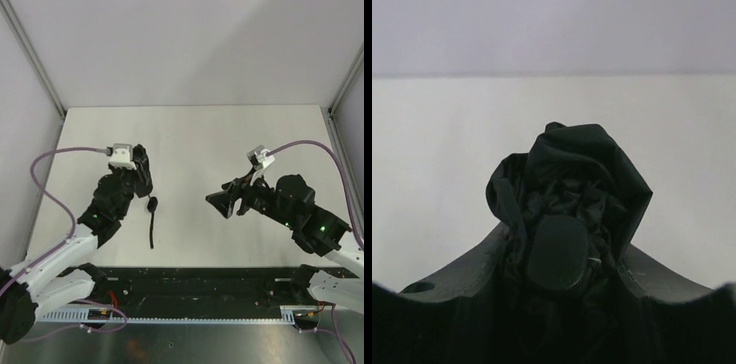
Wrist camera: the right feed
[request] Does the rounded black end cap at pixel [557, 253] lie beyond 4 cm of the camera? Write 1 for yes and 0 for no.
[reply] 1
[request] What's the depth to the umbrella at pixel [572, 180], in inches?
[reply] The umbrella at pixel [572, 180] sits 4.1 in from the camera.
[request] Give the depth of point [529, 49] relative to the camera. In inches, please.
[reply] The z-distance from the camera to point [529, 49] is 21.8 in.
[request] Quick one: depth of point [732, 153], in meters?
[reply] Point [732, 153] has a depth from the camera of 0.520 m.
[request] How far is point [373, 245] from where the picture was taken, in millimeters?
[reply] Point [373, 245] is at a depth of 370 mm.
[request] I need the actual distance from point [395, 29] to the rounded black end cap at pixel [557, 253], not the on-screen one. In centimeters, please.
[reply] Taking depth into account, point [395, 29] and the rounded black end cap at pixel [557, 253] are 53.2 cm apart.
